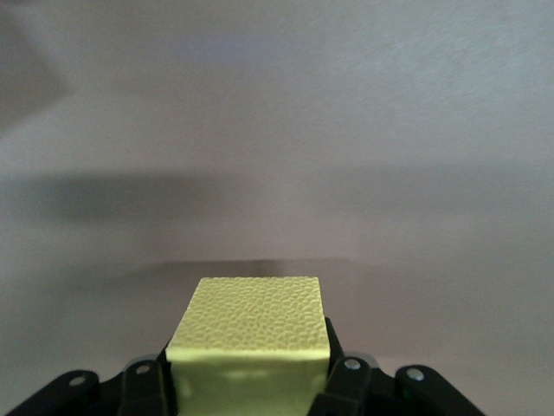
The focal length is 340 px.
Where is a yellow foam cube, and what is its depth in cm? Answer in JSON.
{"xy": [247, 351], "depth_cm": 11.2}
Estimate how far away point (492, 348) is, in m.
0.241
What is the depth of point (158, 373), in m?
0.111
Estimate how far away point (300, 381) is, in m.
0.113
